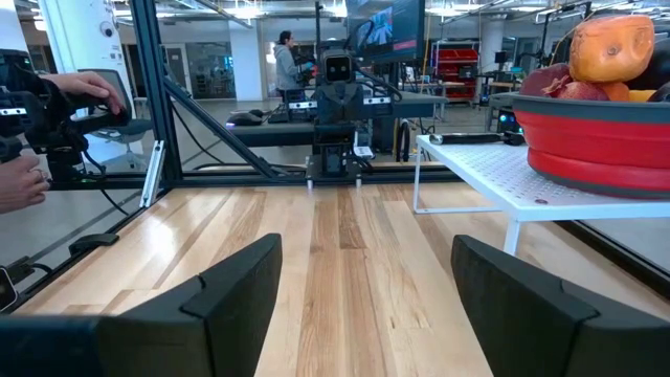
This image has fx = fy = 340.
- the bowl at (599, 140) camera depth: 0.272 meters.
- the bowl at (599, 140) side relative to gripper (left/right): Right.
